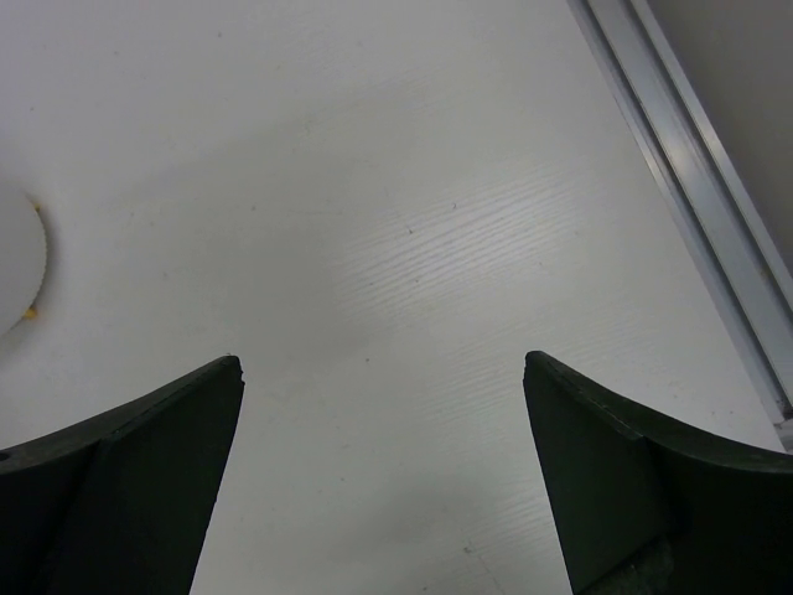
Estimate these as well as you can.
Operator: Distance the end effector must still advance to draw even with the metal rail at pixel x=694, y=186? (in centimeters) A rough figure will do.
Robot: About 21 centimeters
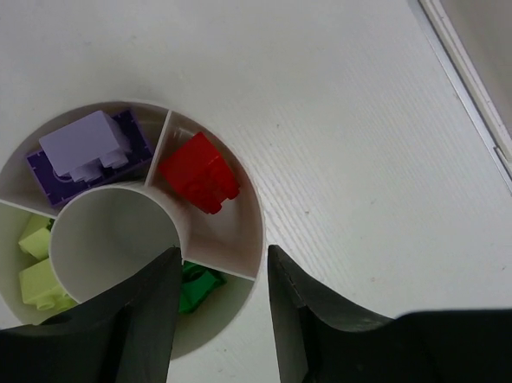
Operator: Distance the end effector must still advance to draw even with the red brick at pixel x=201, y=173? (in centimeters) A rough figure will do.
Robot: About 5 centimeters
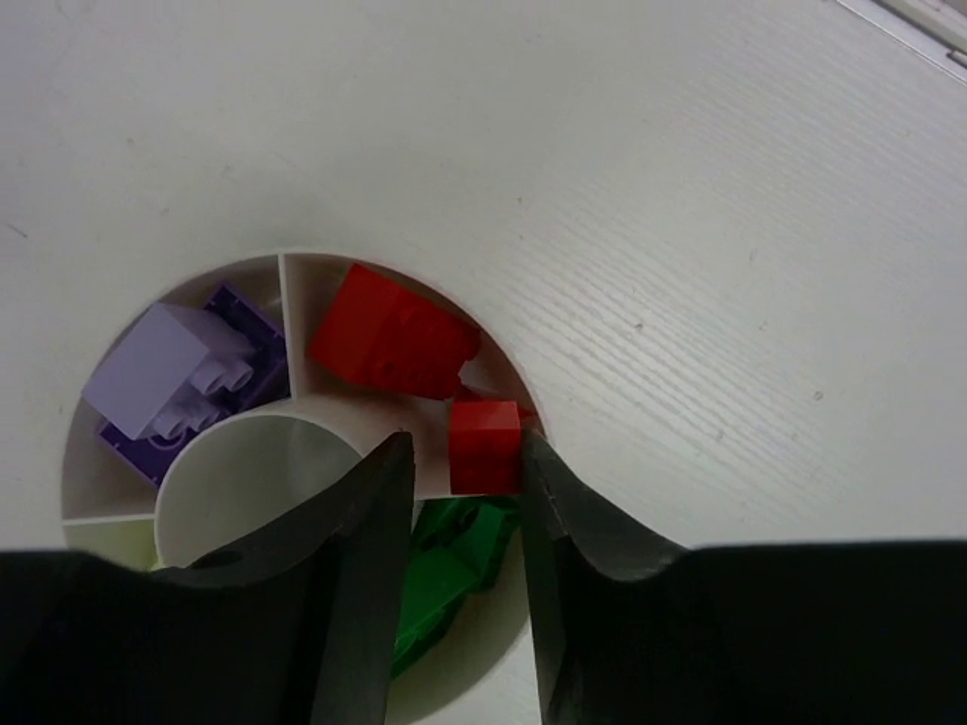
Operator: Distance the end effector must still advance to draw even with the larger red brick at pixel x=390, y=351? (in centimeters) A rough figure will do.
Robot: About 4 centimeters
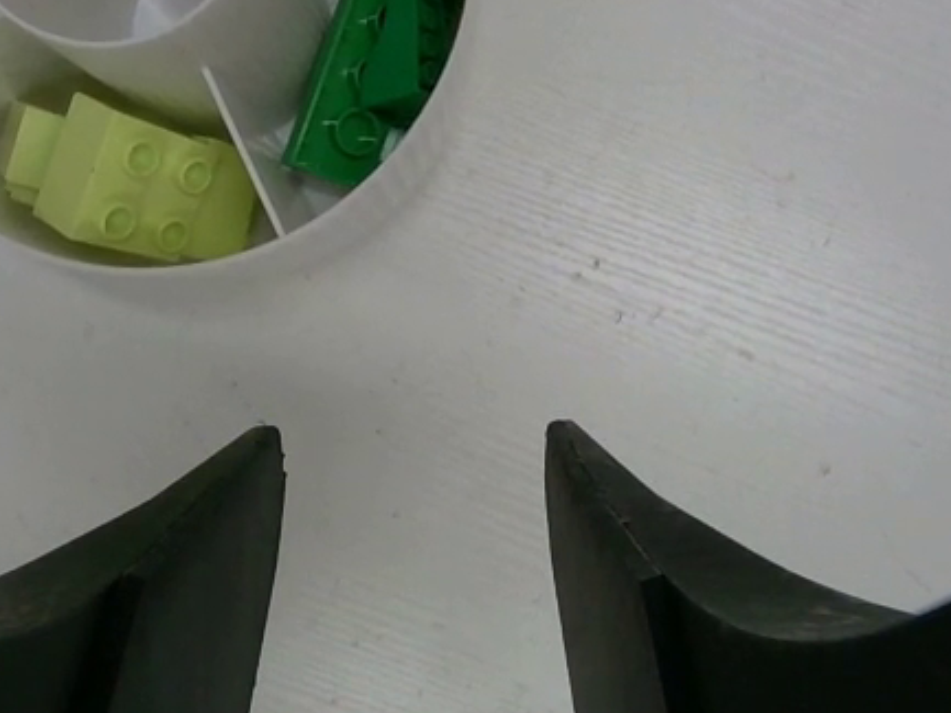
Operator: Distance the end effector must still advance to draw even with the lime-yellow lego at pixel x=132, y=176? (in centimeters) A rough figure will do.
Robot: About 8 centimeters
